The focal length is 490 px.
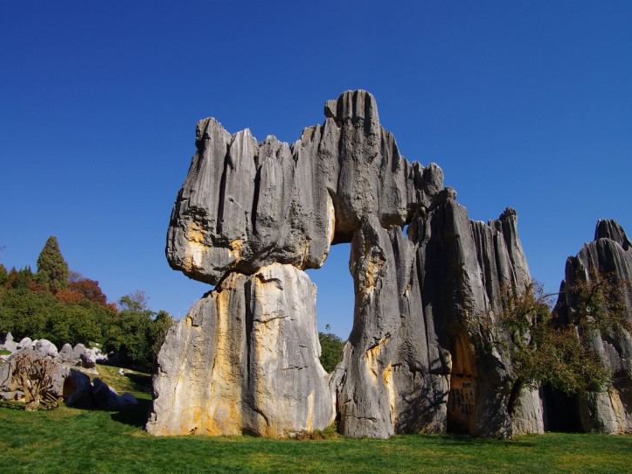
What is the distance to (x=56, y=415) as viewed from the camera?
17.3 meters

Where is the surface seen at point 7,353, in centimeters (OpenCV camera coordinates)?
(-2462, 930, 3805)

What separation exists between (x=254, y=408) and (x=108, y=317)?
1639 inches

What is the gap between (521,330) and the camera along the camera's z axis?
57.3 ft

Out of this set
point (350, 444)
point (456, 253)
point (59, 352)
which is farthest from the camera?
point (59, 352)

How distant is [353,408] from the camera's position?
17898 mm

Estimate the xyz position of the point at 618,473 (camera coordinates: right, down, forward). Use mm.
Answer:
(7490, 5859, 12308)

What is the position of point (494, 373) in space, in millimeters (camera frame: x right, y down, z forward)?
(6753, 5184, 18678)

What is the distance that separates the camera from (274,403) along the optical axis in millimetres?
16184

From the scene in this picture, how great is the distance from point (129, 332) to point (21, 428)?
30690 millimetres

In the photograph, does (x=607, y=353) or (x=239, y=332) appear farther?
(x=607, y=353)

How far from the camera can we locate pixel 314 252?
1940 cm

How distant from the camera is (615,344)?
75.7 feet

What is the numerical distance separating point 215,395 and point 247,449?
115 inches

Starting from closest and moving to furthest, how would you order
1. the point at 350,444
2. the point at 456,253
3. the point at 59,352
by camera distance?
the point at 350,444, the point at 456,253, the point at 59,352

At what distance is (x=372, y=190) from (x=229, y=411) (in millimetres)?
10654

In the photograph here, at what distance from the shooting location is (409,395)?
63.6 feet

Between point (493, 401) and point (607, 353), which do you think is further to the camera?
point (607, 353)

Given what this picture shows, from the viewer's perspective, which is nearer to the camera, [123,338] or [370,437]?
[370,437]

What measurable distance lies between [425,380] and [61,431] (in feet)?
42.9

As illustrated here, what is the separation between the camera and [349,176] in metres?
20.6

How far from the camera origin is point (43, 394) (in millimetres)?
18672

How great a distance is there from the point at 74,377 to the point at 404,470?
1505 centimetres
